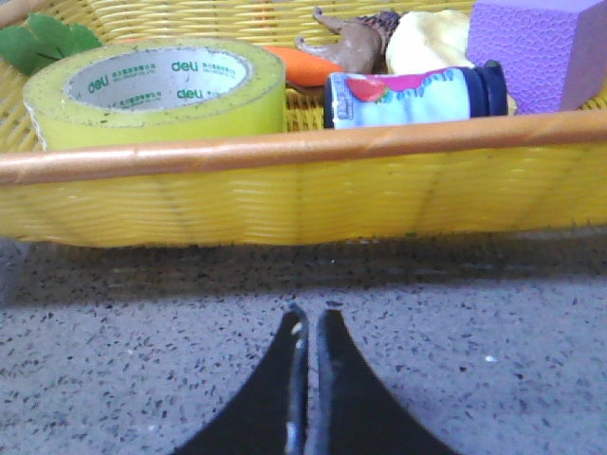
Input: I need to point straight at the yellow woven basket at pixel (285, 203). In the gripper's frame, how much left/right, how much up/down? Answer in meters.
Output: left by 0.007 m; up by 0.021 m
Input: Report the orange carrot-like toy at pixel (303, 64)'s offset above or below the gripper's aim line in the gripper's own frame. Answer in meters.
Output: up by 0.058 m
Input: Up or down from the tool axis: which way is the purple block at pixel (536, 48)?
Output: up
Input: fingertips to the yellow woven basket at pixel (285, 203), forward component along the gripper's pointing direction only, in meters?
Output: 0.049 m
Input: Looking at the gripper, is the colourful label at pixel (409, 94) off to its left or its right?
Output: right
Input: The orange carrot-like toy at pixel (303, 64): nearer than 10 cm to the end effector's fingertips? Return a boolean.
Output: false
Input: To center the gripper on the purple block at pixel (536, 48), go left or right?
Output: right
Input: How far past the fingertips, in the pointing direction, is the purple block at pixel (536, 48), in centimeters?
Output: 16.4 cm
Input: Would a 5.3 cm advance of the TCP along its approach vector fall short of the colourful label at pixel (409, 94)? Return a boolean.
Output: true
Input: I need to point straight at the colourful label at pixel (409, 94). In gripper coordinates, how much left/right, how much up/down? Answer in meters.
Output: right by 0.046 m; up by 0.050 m
